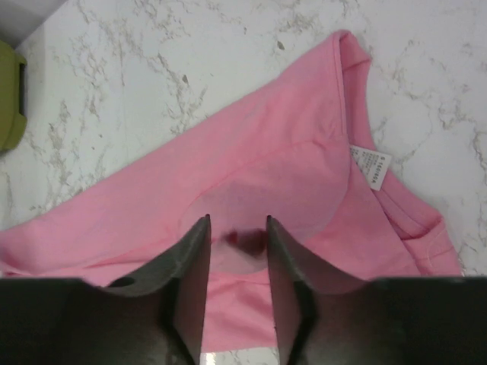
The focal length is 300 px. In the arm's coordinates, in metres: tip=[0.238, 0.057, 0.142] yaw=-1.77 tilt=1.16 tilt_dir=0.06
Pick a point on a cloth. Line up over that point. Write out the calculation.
Cloth: pixel (271, 155)
Going straight down, the gripper lands at: (316, 235)
Offset right in the picture ≈ -0.041 m
Offset up in the picture ≈ 0.081 m
Picture right, in the arm's axes = (cos(yaw), sin(yaw)) = (cos(-1.77), sin(-1.77)) = (-0.198, -0.980)
Picture up, in the arm's axes = (-sin(yaw), cos(yaw)) = (0.980, -0.198)
Move = offset right * picture right + offset up * picture up = -0.041 * (-0.198, -0.980) + 0.081 * (0.980, -0.198) = (0.087, 0.024) m
New position = tip + move = (0.238, 0.057) + (0.087, 0.024) = (0.325, 0.081) m
Distance to move = sqrt(0.087^2 + 0.024^2) = 0.090 m
Lined up before the move (within 0.02 m)? 0.090 >= 0.02, so no
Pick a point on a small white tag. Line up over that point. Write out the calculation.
Small white tag: pixel (373, 163)
Going straight down, the gripper lands at: (316, 235)
Offset right in the picture ≈ 0.052 m
Offset up in the picture ≈ 0.057 m
Picture right, in the arm's axes = (cos(yaw), sin(yaw)) = (cos(-1.77), sin(-1.77)) = (-0.198, -0.980)
Picture up, in the arm's axes = (-sin(yaw), cos(yaw)) = (0.980, -0.198)
Move = offset right * picture right + offset up * picture up = 0.052 * (-0.198, -0.980) + 0.057 * (0.980, -0.198) = (0.046, -0.062) m
New position = tip + move = (0.238, 0.057) + (0.046, -0.062) = (0.284, -0.005) m
Distance to move = sqrt(0.046^2 + (-0.062)^2) = 0.077 m
Lined up before the move (within 0.02 m)? 0.077 >= 0.02, so no
